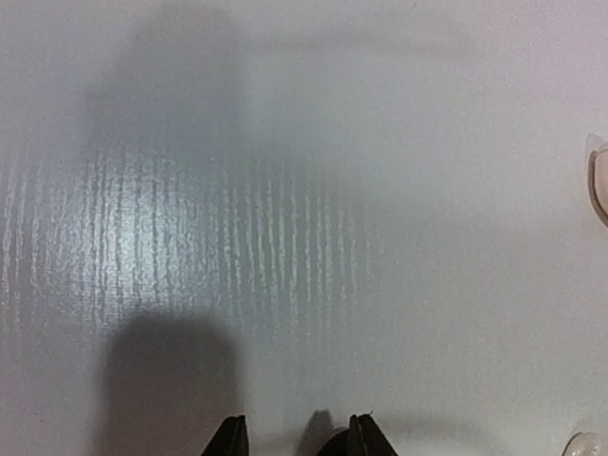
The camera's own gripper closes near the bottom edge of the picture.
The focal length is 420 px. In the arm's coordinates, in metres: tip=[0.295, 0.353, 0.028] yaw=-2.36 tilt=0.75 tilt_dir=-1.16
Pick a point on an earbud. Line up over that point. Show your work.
Earbud: pixel (581, 452)
Where the gripper would land: (276, 419)
Offset right in the image ≈ 0.144 m
Offset up in the image ≈ -0.046 m
Image right, in the arm's axes = (cos(yaw), sin(yaw)) = (cos(-2.36), sin(-2.36)) = (-0.710, -0.704)
Image up, in the arm's axes = (-sin(yaw), cos(yaw)) = (0.704, -0.710)
Move = offset right × image right + offset up × image up = 0.144 × (-0.710, -0.704) + (-0.046) × (0.704, -0.710) = (-0.135, -0.069) m
Target = tip + move = (0.295, 0.353) + (-0.135, -0.069) = (0.160, 0.284) m
Distance to move = √((-0.135)² + (-0.069)²) = 0.152 m
Lined up already (within 0.02 m)? 0.152 ≥ 0.02, so no
